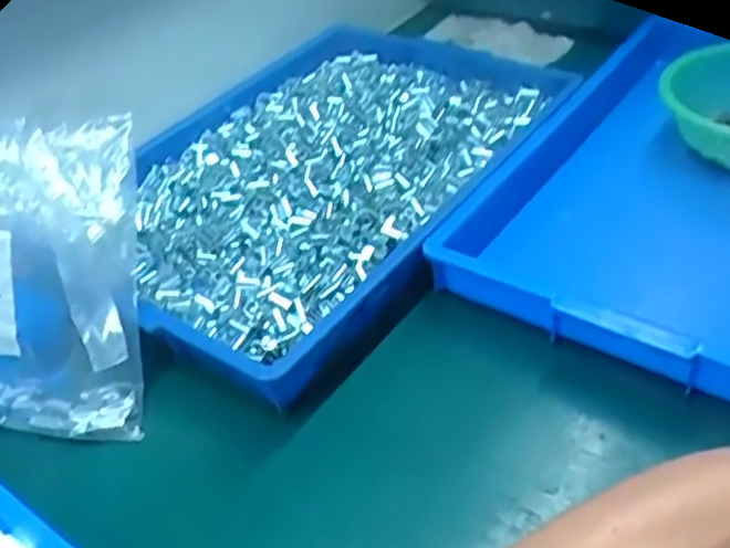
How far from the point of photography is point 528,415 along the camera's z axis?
0.477 meters

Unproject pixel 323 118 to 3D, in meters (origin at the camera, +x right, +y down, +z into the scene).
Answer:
(-0.036, -0.136, 0.686)

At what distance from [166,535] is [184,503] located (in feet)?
0.070

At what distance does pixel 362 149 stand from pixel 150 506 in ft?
1.053

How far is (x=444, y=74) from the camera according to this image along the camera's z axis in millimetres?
735

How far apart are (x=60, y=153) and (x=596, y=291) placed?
2.004 ft

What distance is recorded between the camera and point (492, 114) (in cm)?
67.0

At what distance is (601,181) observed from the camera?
0.721 metres

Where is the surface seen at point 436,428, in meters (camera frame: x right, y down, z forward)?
(0.043, 0.092, 0.467)

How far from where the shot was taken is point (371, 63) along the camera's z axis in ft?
2.547

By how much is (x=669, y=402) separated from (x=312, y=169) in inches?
12.48

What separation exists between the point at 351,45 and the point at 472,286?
1.192 ft

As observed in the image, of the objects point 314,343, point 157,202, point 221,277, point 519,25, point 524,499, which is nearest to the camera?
point 524,499

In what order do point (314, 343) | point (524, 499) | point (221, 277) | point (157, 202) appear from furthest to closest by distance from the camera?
point (157, 202)
point (221, 277)
point (314, 343)
point (524, 499)

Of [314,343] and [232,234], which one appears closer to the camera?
[314,343]

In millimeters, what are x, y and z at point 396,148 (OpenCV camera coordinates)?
(26, -103, 640)

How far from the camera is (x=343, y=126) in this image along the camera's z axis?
66.4cm

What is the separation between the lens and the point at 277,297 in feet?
1.732

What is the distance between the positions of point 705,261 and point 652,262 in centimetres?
5.2

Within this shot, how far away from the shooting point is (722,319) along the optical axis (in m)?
0.912

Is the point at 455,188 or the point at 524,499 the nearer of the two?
the point at 524,499

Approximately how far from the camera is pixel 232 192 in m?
0.620

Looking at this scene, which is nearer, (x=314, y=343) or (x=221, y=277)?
(x=314, y=343)
